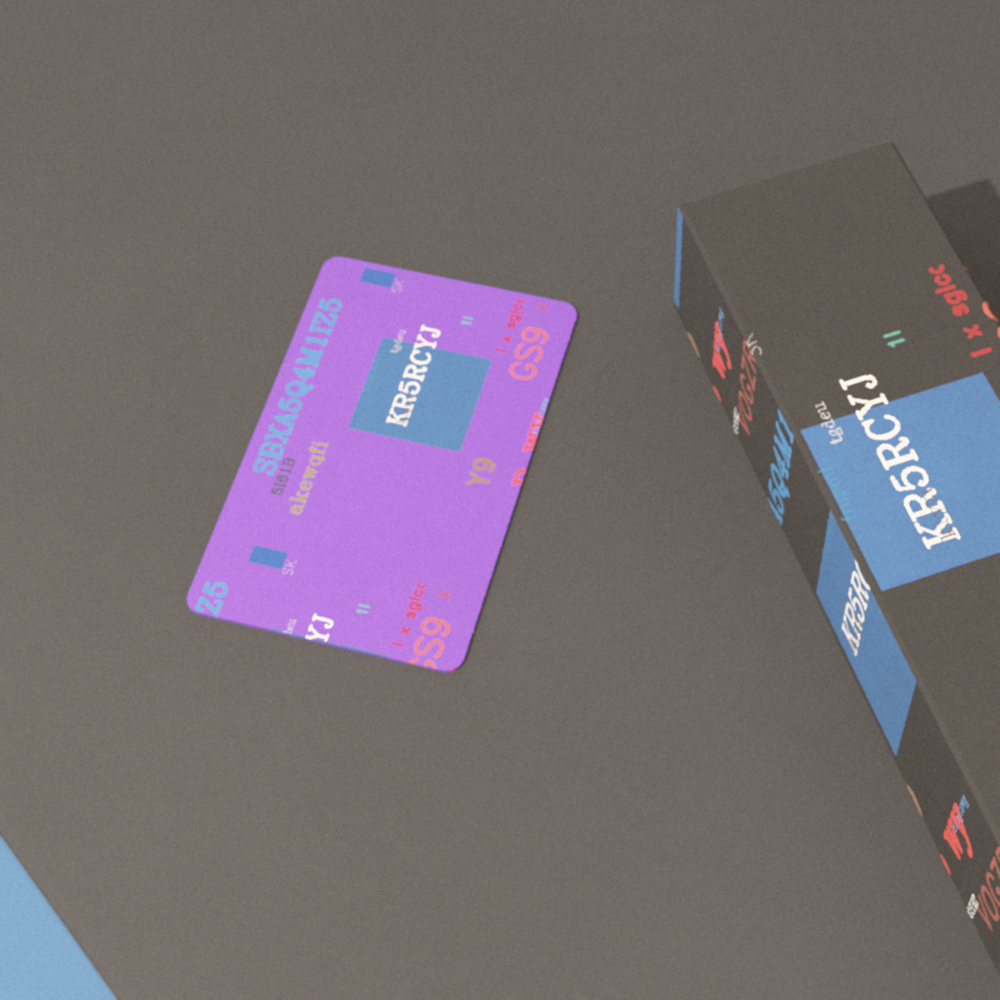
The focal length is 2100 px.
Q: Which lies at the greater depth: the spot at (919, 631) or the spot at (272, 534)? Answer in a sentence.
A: It would be the spot at (272, 534).
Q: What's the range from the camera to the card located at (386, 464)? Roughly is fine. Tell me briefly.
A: Roughly 41 centimeters.
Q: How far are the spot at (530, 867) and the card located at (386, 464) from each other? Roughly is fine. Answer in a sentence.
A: I'd say 9 centimeters.
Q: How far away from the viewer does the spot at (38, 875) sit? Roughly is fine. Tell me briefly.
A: About 37 centimeters from the camera.
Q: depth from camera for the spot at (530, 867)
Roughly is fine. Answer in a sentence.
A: That's 36 centimeters.
